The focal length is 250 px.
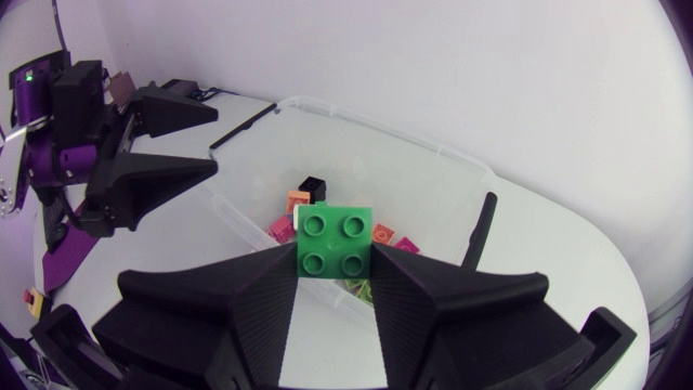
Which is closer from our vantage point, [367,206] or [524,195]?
[367,206]

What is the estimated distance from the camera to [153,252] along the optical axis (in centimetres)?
35.4

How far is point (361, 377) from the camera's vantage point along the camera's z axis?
9.14 inches

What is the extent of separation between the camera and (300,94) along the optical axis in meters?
0.619

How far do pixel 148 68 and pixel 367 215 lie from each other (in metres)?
1.605

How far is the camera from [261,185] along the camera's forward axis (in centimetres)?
33.6

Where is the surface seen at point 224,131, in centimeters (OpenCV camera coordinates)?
(-29.8, -13.6, 59.9)

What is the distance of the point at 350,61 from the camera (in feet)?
1.575

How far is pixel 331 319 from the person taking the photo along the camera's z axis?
29.0 centimetres

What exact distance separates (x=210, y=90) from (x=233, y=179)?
0.661m

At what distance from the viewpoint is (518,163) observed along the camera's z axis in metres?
0.412

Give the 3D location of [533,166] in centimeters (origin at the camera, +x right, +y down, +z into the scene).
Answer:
(40.9, -3.4, 39.2)

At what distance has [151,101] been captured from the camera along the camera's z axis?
0.538ft

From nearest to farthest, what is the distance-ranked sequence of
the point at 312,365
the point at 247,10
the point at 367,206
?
1. the point at 312,365
2. the point at 367,206
3. the point at 247,10

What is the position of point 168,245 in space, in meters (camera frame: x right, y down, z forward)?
(-0.310, 0.116, 0.367)

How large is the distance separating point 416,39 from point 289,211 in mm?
373

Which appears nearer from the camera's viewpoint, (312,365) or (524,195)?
(312,365)

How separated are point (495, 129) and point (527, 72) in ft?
0.456

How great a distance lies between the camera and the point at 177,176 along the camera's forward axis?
14.0 centimetres

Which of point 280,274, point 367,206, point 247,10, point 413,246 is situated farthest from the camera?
point 247,10

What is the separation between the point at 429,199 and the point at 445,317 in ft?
0.855

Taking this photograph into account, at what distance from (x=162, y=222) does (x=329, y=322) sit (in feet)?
1.229

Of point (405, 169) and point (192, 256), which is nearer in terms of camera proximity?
point (405, 169)
